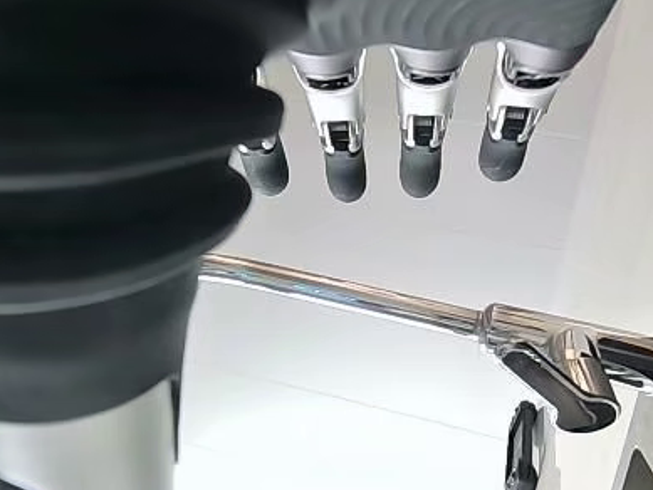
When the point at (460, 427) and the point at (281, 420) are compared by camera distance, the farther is the point at (281, 420).
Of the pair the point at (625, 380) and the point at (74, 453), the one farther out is the point at (625, 380).
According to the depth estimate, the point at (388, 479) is 1.4 metres from the camera.
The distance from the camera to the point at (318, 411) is 1.4 metres.
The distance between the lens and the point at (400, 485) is 1.4 metres.
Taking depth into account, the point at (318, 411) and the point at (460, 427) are 0.4 metres apart.
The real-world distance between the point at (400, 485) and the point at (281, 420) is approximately 0.4 metres.
